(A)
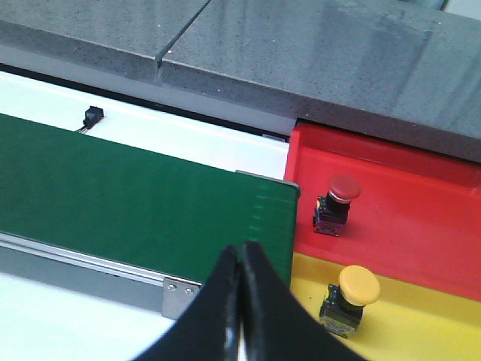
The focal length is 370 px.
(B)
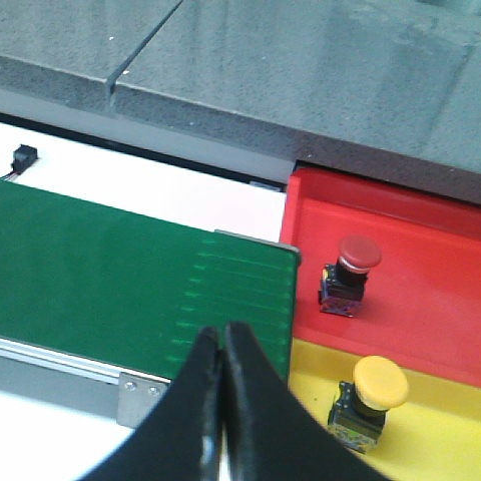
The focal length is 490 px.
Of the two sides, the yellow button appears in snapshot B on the right.
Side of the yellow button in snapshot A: right.
